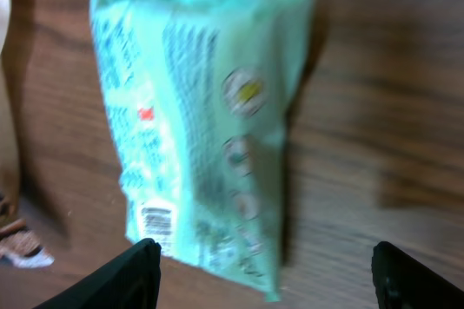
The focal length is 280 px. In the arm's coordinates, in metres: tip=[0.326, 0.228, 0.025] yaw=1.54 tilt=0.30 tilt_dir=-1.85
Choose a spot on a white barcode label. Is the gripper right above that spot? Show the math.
White barcode label: pixel (157, 213)
Spot straight below the gripper: (295, 206)
Offset right in the picture ≈ -0.057 m
Offset up in the picture ≈ -0.002 m
Picture right, in the arm's axes = (cos(yaw), sin(yaw)) = (cos(1.54), sin(1.54)) = (0.031, 1.000)
Picture up, in the arm's axes = (-sin(yaw), cos(yaw)) = (-1.000, 0.031)
Move = offset right × picture right + offset up × picture up = -0.057 × (0.031, 1.000) + (-0.002) × (-1.000, 0.031) = (0.000, -0.057) m
Goal = tip + move = (0.326, 0.228) + (0.000, -0.057) = (0.326, 0.171) m
Distance to move = √(0.000² + (-0.057)²) = 0.057 m
Lined up (within 0.02 m)? 0.057 ≥ 0.02, so no
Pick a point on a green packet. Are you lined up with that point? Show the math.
Green packet: pixel (221, 32)
Spot straight below the gripper: (295, 206)
Offset right in the picture ≈ -0.019 m
Offset up in the picture ≈ 0.069 m
Picture right, in the arm's axes = (cos(yaw), sin(yaw)) = (cos(1.54), sin(1.54)) = (0.031, 1.000)
Picture up, in the arm's axes = (-sin(yaw), cos(yaw)) = (-1.000, 0.031)
Move = offset right × picture right + offset up × picture up = -0.019 × (0.031, 1.000) + 0.069 × (-1.000, 0.031) = (-0.070, -0.017) m
Goal = tip + move = (0.326, 0.228) + (-0.070, -0.017) = (0.256, 0.211) m
Distance to move = √((-0.070)² + (-0.017)²) = 0.072 m
Lined up (within 0.02 m)? 0.072 ≥ 0.02, so no
